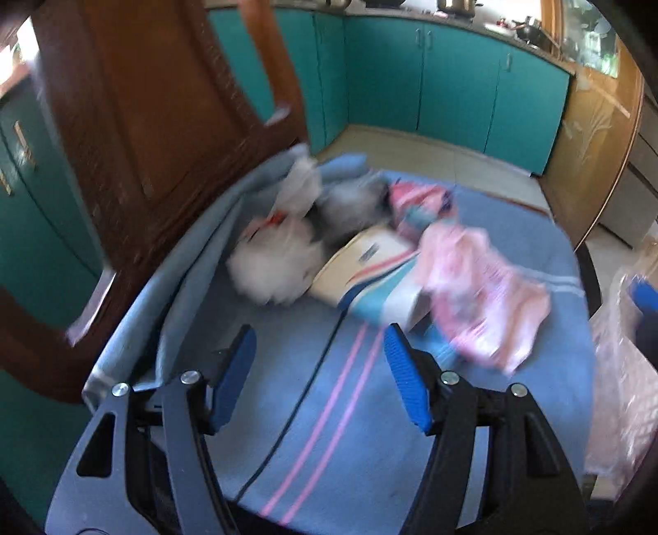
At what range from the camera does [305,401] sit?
0.16 meters

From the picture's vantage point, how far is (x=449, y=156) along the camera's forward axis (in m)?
1.16

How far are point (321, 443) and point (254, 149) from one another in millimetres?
274

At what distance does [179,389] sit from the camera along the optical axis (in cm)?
6.5

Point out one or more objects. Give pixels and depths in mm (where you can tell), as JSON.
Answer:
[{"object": "striped white box", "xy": [370, 268], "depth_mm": 184}, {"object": "blue striped cloth", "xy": [354, 432], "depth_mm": 150}, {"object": "white fluffy wad", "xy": [276, 259], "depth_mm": 193}, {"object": "pink wrapper", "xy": [485, 301]}, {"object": "thin black cable", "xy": [304, 391]}, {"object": "grey wad", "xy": [354, 202], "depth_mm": 224}]

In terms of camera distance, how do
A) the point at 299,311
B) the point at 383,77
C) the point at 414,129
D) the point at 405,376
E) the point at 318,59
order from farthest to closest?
the point at 414,129, the point at 383,77, the point at 318,59, the point at 299,311, the point at 405,376

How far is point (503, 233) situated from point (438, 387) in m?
0.25

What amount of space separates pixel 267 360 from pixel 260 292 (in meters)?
0.05

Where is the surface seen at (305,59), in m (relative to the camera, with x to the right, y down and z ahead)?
(-0.052, -0.836, 0.774)

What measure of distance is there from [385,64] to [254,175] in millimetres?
1318

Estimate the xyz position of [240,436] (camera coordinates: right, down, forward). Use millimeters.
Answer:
(-55, 121, 143)

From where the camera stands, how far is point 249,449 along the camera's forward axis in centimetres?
13.7

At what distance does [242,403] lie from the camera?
158 mm

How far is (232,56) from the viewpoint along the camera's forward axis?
491mm

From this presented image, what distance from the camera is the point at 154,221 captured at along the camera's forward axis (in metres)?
0.18

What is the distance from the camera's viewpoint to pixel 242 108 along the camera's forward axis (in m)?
0.22

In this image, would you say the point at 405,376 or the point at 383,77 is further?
the point at 383,77

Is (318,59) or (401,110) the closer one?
(318,59)
